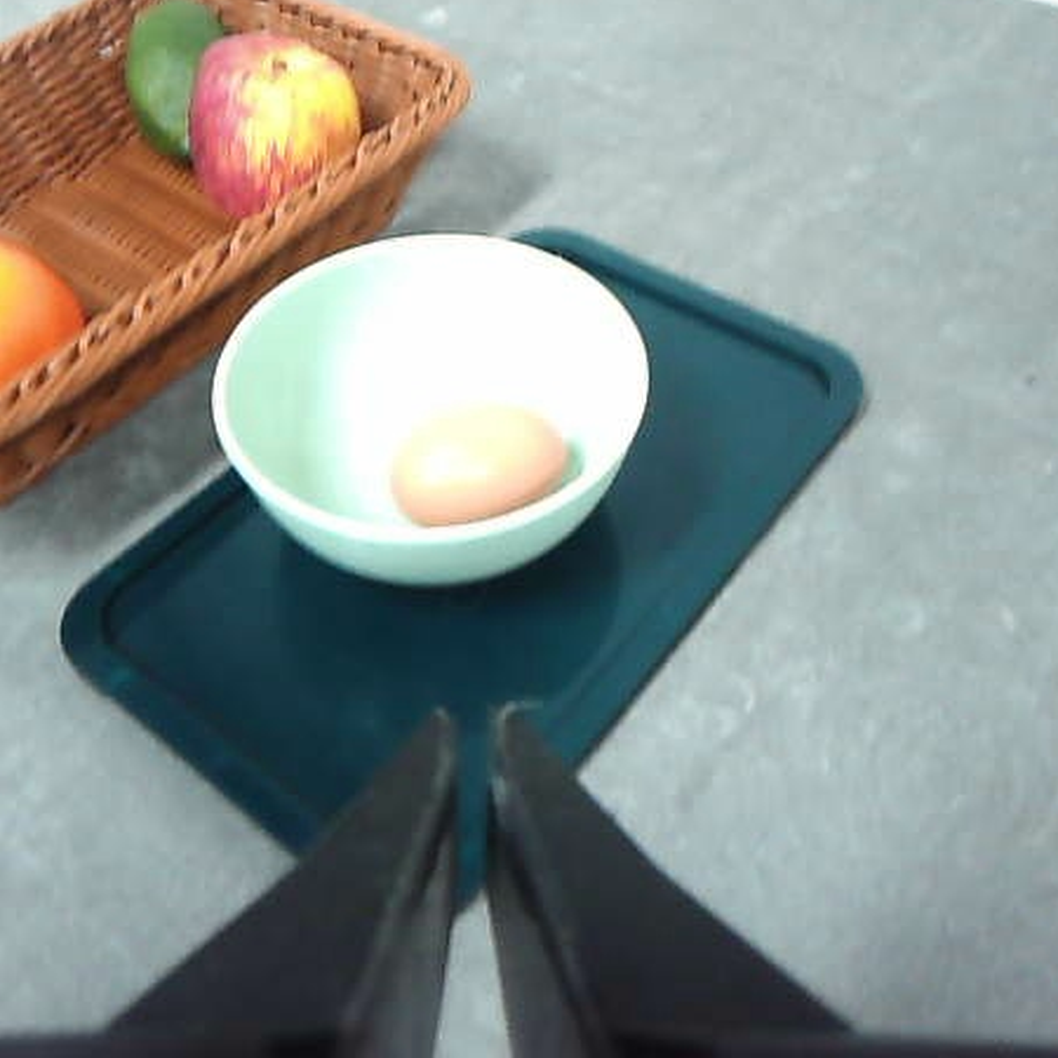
**Question:** Before I do anything, I need to know how wide the bowl at (398, 330) is.
**Answer:** 128 mm

**Question:** depth check: the green fruit vs the bowl at (398, 330), which is farther
**Answer:** the green fruit

**Question:** I need the actual distance from the bowl at (398, 330) to the basket at (17, 142), not the on-screen one.
**Answer:** 215 mm

